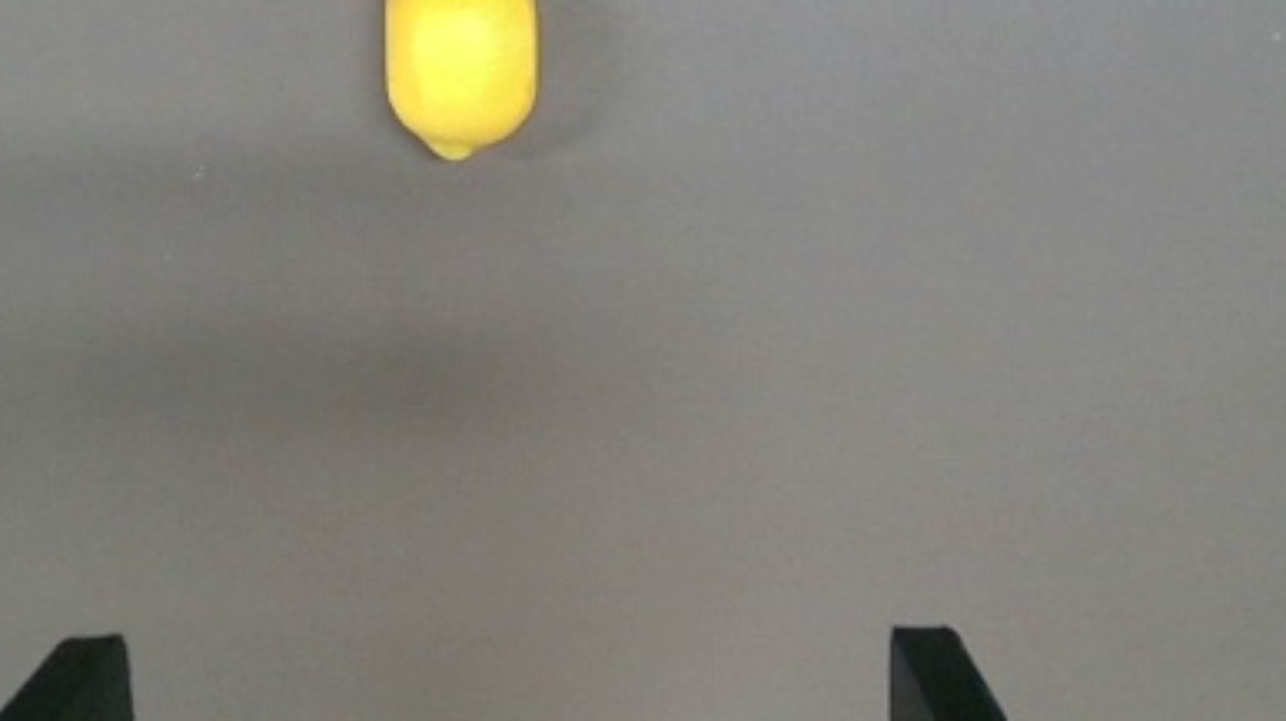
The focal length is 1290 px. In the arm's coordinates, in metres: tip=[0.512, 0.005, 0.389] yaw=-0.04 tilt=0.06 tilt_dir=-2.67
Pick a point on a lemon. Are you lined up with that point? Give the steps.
Lemon: at (460, 11)
Spot straight below the gripper: (608, 191)
Gap right in the image ≈ -0.053 m
Gap up in the image ≈ 0.079 m
Image right, in the arm's axes = (cos(yaw), sin(yaw)) = (cos(-0.04), sin(-0.04)) = (0.999, -0.040)
Image up, in the arm's axes = (-sin(yaw), cos(yaw)) = (0.040, 0.999)
Move = gap right · image right + gap up · image up = -0.053 · (0.999, -0.040) + 0.079 · (0.040, 0.999) = (-0.050, 0.081) m
Target = tip + move = (0.512, 0.005) + (-0.050, 0.081) = (0.462, 0.086) m
Distance to move = √((-0.050)² + 0.081²) = 0.095 m
Lined up (within 0.02 m)? 0.095 ≥ 0.02, so no
